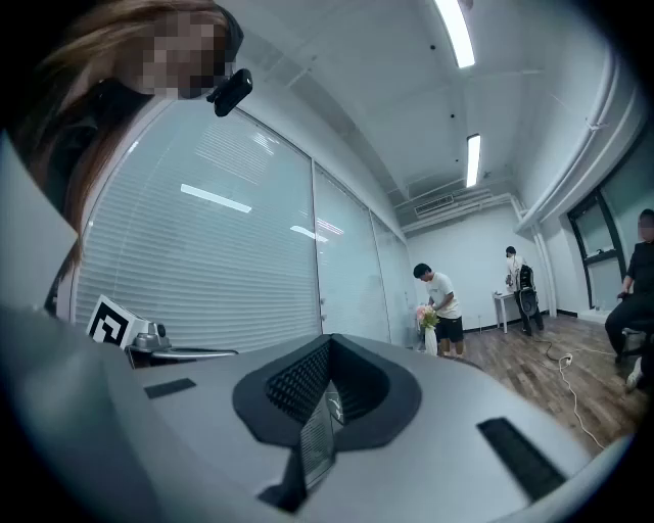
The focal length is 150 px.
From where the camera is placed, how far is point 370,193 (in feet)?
7.689

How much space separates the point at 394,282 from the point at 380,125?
94.28 inches

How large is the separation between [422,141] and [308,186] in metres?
2.394

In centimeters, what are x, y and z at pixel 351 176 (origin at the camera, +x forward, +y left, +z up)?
(188.6, -27.6, 110.5)

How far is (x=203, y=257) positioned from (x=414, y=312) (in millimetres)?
3600

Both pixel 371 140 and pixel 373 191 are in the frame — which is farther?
pixel 373 191

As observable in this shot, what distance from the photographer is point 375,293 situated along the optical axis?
5.204ft

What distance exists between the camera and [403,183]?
2999 mm

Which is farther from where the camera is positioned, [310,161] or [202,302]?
[310,161]

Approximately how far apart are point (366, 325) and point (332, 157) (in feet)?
6.034

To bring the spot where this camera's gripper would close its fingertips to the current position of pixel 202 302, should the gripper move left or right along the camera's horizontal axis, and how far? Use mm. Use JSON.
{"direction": "left", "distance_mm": 457}

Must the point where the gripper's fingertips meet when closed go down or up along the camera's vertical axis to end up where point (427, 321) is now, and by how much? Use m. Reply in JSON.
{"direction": "down", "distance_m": 0.322}

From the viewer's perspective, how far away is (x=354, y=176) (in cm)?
197.7

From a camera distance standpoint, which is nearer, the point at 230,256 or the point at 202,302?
the point at 202,302

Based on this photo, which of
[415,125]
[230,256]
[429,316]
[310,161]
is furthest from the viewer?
[415,125]

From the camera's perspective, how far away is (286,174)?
964mm

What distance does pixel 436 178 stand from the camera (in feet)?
9.087

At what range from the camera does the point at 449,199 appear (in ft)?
9.188

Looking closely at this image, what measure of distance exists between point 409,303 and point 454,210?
238.6cm

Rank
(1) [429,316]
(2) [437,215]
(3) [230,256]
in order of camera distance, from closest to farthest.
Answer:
(3) [230,256], (1) [429,316], (2) [437,215]

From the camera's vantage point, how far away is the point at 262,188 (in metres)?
0.784

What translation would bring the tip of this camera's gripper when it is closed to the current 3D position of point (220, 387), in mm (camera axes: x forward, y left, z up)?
(-60, 41, -2)

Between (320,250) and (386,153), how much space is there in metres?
2.433

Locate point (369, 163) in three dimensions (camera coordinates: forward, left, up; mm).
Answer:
(2593, -739, 1807)

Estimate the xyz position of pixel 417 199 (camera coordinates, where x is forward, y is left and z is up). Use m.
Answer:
(3.420, -2.180, 1.502)

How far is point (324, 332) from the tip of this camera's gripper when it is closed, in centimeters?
83.6

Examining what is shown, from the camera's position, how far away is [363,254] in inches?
62.13
